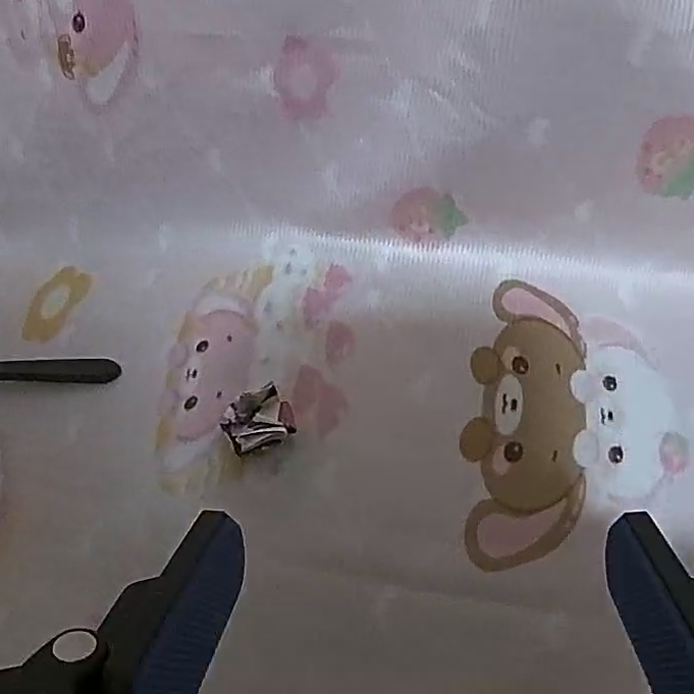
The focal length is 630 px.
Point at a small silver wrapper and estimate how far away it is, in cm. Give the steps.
Position in the image: (260, 422)
Edge pixels: (226, 434), (290, 406)
Apparent size = √((290 - 226)² + (434 - 406)²) = 70 px
Physical size ≈ 2.0 cm
Distance from the camera = focal length × physical size / apparent size = 630 × 2.0 / 70 = 18.0 cm
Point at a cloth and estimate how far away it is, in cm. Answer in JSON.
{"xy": [147, 58], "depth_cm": 16.8}
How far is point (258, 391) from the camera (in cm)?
17.1
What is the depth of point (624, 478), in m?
0.17
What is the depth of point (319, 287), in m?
0.21
